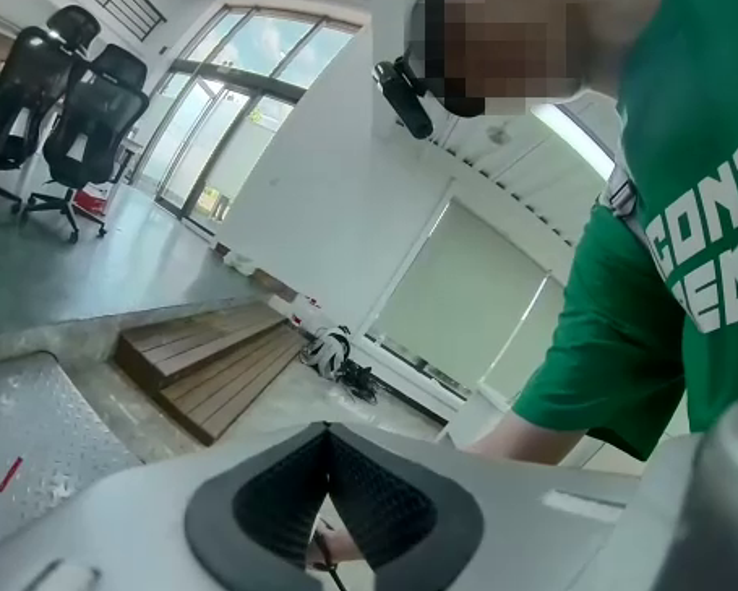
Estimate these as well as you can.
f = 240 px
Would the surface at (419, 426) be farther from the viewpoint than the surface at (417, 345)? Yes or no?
No

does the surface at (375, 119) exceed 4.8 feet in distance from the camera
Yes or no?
Yes

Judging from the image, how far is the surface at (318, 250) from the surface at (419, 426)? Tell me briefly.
I'd say 7.8 feet.

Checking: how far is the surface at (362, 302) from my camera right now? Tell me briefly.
9.6 feet, roughly.

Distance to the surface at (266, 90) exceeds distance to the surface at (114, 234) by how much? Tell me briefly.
5.4 feet behind.

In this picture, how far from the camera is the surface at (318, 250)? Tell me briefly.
Its depth is about 9.4 feet.

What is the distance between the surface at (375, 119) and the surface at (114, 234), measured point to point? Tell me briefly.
I'd say 9.3 feet.

